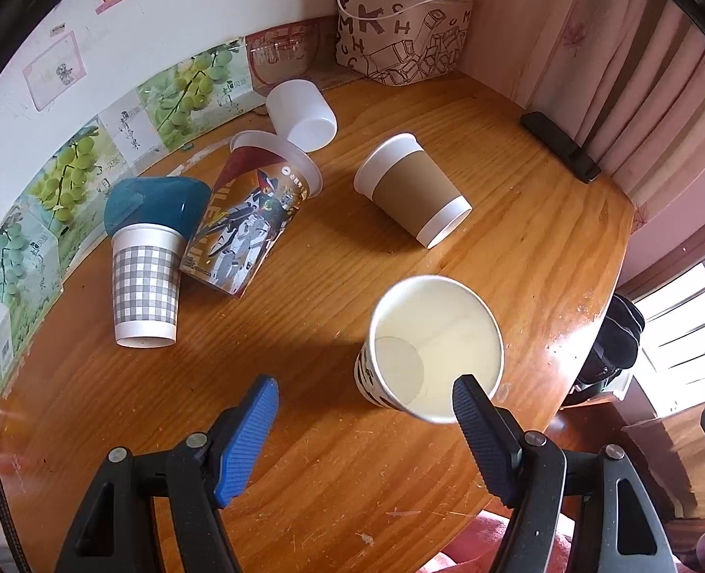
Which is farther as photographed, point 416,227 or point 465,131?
point 465,131

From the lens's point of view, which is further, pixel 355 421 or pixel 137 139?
pixel 137 139

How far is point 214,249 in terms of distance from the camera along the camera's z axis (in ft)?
0.612

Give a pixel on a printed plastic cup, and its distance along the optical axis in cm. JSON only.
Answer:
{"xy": [244, 224], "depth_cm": 19.4}

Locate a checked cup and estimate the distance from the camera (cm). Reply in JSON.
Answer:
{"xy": [144, 282], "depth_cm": 18.0}

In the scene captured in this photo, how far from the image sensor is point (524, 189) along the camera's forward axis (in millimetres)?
304

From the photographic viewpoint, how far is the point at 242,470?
0.070 m

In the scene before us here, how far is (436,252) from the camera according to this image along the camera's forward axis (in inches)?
10.19

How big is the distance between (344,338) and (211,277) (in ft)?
0.354

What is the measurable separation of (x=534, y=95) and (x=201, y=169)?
537 millimetres

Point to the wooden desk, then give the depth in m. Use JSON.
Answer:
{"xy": [532, 250], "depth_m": 0.266}

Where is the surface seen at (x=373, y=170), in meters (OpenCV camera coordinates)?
(0.016, -0.093, 0.225)

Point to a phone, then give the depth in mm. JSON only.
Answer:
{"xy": [560, 147], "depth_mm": 340}

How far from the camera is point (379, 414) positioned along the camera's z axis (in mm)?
201

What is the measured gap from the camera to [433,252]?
25.8 centimetres

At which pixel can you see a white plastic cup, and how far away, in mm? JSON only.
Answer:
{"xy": [301, 116], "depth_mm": 265}

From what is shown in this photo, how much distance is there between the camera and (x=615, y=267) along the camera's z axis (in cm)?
26.7

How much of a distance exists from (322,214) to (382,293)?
0.095 metres

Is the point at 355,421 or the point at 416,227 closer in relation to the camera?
the point at 355,421

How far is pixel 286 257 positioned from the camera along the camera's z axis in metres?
0.252

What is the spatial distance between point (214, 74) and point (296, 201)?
0.284 m

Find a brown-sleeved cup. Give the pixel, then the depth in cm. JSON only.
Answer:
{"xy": [413, 198], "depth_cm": 22.0}

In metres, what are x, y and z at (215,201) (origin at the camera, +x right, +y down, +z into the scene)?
(-0.099, -0.062, 0.193)
